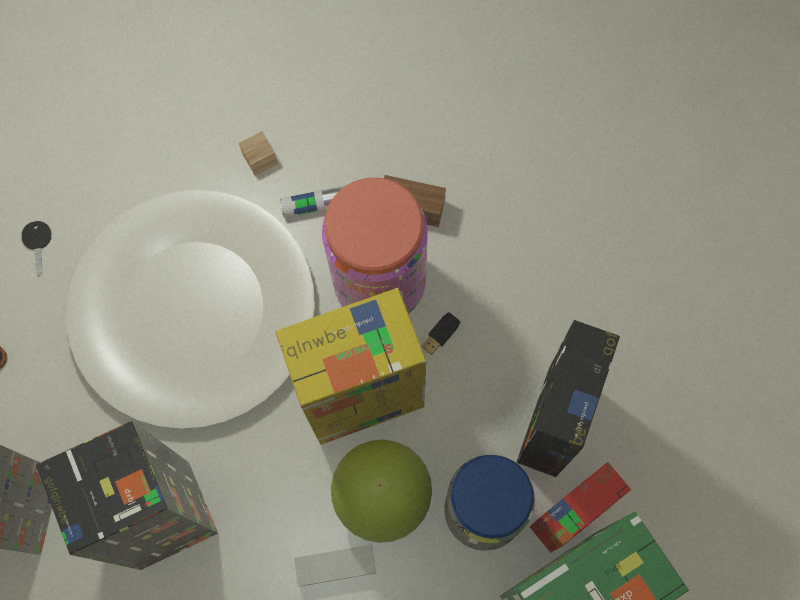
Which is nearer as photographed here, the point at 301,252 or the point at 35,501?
the point at 35,501

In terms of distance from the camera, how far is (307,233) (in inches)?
39.74

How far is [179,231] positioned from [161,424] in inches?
7.10

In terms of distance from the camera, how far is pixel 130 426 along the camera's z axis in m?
0.756

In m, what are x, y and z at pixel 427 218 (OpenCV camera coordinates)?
(0.025, -0.074, 0.995)

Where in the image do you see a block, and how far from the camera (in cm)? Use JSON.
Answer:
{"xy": [335, 565], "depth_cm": 91.1}

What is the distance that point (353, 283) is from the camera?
87.5 cm

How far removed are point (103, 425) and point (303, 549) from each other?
20.8cm

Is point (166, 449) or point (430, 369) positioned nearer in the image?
point (166, 449)

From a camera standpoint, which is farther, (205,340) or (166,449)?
(205,340)

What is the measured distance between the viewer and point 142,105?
3.442 ft

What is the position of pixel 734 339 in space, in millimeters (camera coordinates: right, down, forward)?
(299, 35, 975)

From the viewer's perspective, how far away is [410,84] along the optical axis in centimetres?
105.2

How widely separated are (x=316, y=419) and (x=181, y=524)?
128mm

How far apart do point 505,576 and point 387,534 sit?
11.7cm

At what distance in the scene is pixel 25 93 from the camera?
1055 millimetres

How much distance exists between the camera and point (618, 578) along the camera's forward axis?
753mm

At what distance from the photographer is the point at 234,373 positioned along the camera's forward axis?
964 mm

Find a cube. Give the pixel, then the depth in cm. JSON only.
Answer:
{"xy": [258, 153], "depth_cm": 100.6}
